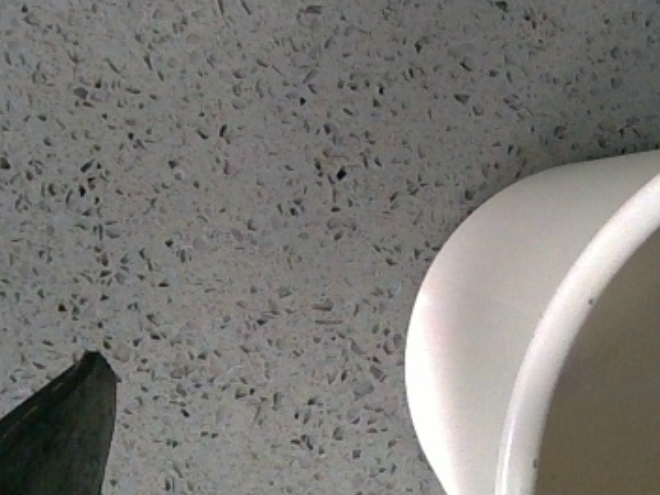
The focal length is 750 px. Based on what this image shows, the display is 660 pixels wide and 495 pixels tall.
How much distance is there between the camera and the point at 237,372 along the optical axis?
0.536ft

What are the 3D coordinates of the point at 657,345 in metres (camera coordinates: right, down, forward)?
(0.075, 0.022, 0.169)

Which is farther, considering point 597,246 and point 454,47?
point 454,47

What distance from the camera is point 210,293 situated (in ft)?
0.531

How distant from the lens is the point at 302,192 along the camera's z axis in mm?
163

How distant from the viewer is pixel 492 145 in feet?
0.543

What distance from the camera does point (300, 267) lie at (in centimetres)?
16.3

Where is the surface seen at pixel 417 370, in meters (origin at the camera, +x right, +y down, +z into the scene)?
(0.017, 0.024, 0.146)

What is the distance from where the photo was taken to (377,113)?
16.3 centimetres

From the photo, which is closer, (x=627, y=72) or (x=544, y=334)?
(x=544, y=334)

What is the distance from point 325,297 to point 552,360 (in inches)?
3.50

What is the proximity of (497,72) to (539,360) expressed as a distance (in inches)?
3.99

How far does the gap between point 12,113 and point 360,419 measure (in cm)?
9.9

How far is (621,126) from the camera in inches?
6.62

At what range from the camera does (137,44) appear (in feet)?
0.519

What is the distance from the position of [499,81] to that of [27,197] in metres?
0.105

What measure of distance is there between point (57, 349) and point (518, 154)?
10.9 cm

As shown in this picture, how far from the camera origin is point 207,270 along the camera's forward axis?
0.162 meters

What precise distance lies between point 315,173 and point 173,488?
0.245ft

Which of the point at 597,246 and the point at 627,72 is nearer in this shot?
the point at 597,246

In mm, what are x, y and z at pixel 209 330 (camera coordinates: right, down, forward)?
(-26, 18, 162)
